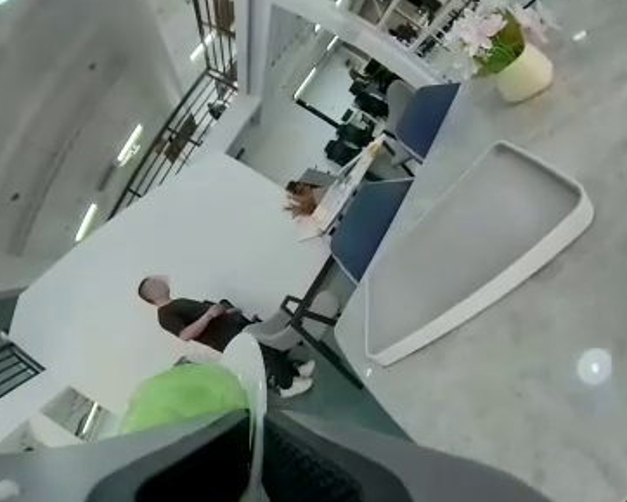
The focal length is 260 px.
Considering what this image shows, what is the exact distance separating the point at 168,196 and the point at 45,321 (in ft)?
8.57

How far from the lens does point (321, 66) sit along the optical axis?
5557 mm

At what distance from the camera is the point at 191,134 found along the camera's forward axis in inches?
177.23

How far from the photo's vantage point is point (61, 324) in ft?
8.25

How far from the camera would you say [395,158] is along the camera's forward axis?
6.975 feet

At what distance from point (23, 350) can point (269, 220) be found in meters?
4.30

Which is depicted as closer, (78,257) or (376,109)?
(78,257)

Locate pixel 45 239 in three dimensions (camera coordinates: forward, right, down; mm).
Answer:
(4436, -6410, -516)

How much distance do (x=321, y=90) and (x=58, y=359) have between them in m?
7.07

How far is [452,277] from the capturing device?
392 mm

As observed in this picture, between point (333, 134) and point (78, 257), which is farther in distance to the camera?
point (333, 134)

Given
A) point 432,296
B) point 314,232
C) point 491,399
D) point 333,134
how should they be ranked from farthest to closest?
point 333,134 → point 314,232 → point 432,296 → point 491,399

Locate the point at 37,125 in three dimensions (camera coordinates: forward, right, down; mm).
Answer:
(3058, -4869, -2598)

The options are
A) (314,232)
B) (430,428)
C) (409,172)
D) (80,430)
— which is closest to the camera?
(430,428)

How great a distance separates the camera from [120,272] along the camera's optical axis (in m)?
2.74

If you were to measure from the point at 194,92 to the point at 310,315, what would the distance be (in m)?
5.19

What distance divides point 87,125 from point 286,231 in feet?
16.99

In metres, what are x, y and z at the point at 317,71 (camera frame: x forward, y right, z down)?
(5.538, 0.230, -4.043)

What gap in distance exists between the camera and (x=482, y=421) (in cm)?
23.4

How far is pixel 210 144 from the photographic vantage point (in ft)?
13.79

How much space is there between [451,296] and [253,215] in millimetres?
2966

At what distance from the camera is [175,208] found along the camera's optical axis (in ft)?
9.69

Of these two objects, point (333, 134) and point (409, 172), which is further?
point (333, 134)
